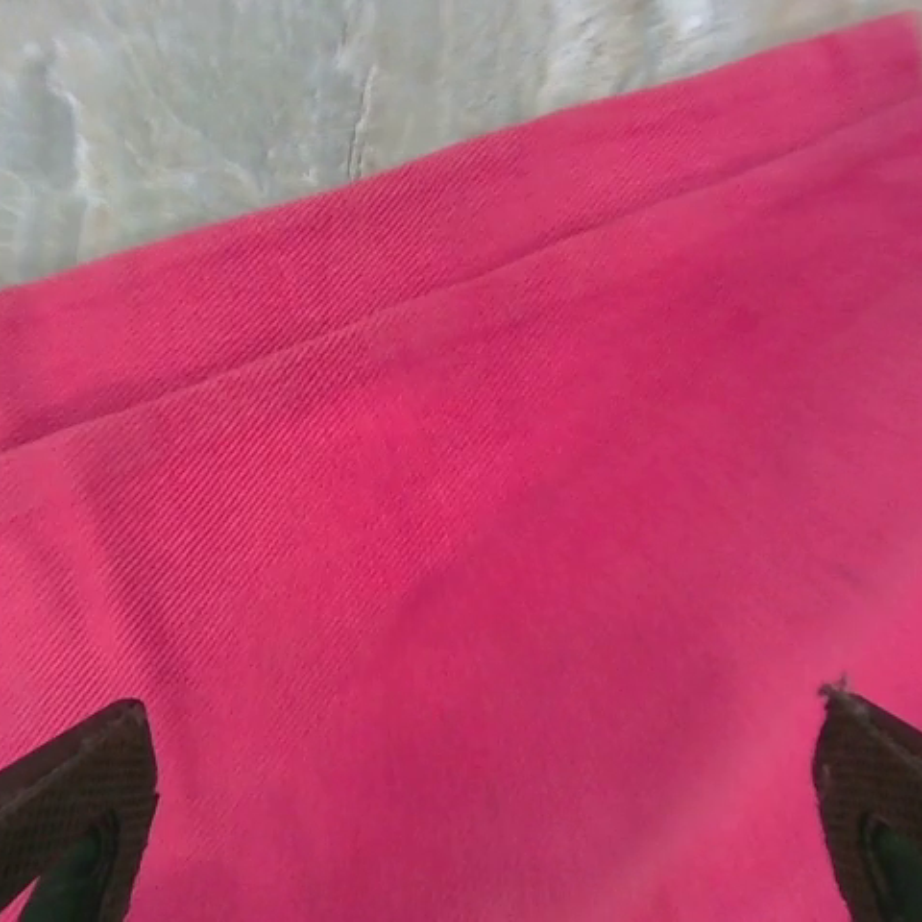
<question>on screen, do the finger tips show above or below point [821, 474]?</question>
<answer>below</answer>
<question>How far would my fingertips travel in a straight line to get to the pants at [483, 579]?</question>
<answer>74 mm</answer>
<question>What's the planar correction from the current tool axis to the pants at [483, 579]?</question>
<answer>right: 1 mm, down: 24 mm</answer>
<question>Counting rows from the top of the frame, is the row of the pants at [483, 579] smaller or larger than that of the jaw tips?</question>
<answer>smaller</answer>
